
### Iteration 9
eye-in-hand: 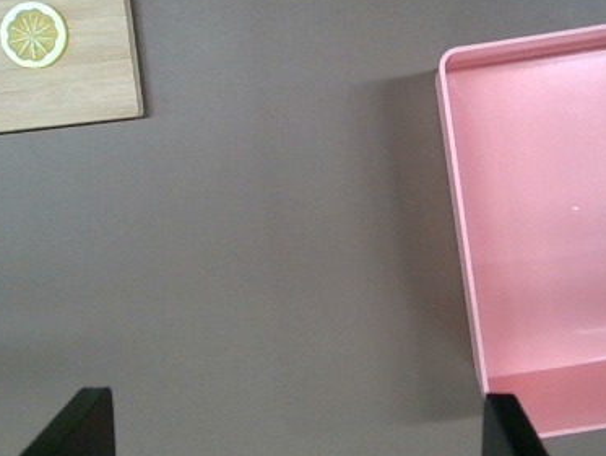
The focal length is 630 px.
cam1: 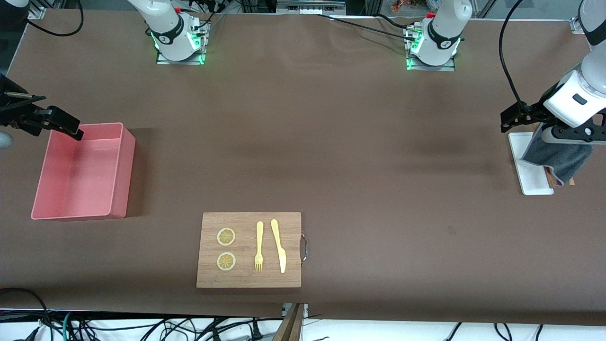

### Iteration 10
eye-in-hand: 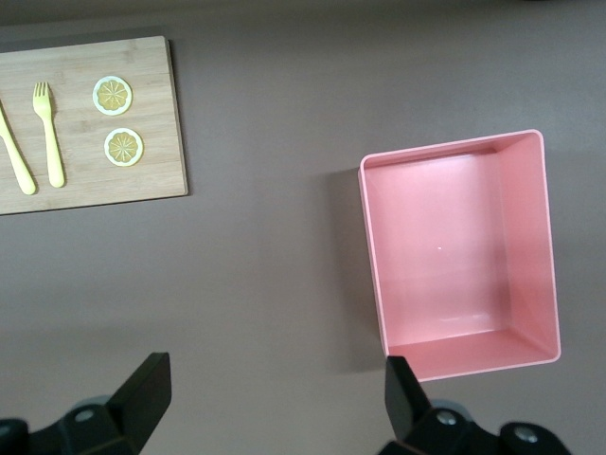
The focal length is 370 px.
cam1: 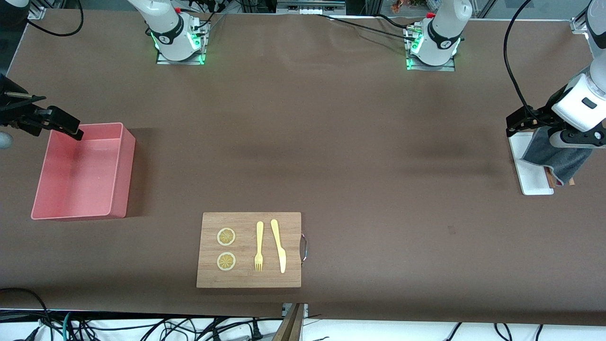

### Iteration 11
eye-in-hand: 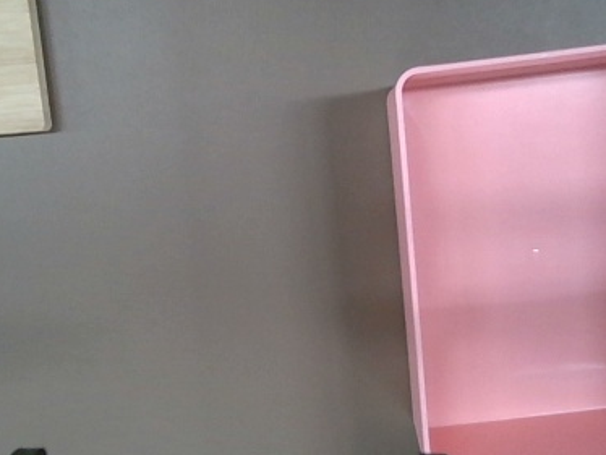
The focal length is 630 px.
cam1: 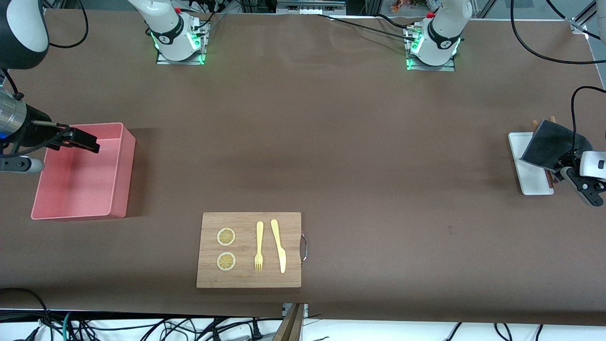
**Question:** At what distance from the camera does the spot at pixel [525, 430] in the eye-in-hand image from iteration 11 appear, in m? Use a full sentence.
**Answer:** From where the picture was taken, the spot at pixel [525, 430] in the eye-in-hand image from iteration 11 is about 0.545 meters away.

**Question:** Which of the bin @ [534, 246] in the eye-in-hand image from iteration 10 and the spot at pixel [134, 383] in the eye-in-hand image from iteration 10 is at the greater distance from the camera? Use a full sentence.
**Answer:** Of the bin @ [534, 246] in the eye-in-hand image from iteration 10 and the spot at pixel [134, 383] in the eye-in-hand image from iteration 10, the more distant from the viewpoint is the bin @ [534, 246] in the eye-in-hand image from iteration 10.

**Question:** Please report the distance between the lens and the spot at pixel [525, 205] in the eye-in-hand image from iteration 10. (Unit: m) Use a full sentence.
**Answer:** The range from the camera to the spot at pixel [525, 205] in the eye-in-hand image from iteration 10 is 0.526 meters.

